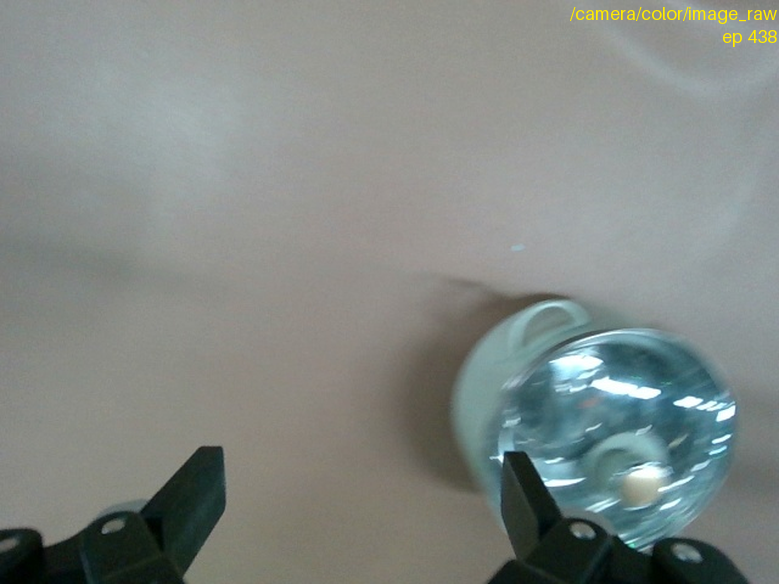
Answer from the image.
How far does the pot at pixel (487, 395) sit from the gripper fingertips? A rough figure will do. 31 centimetres from the fingertips.
